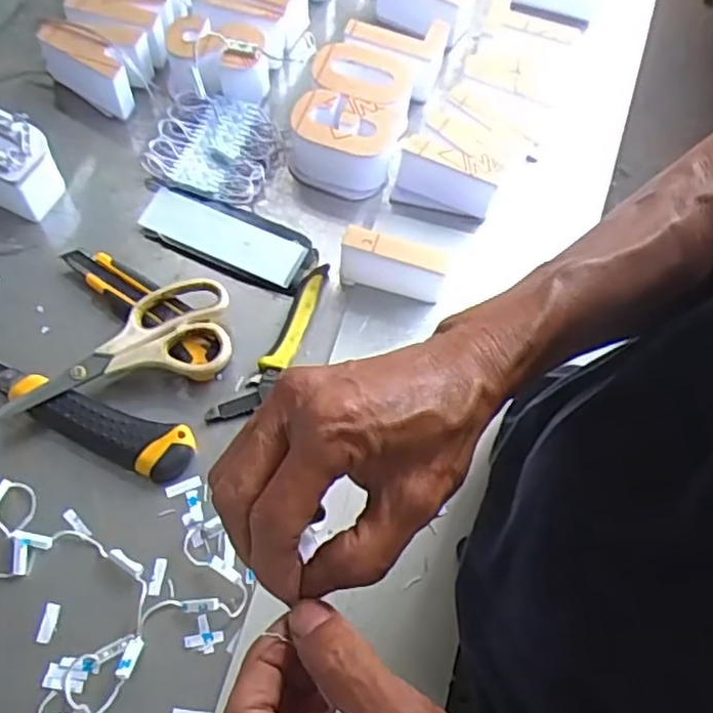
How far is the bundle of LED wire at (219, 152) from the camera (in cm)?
59.1
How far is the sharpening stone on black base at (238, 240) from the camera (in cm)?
56.4
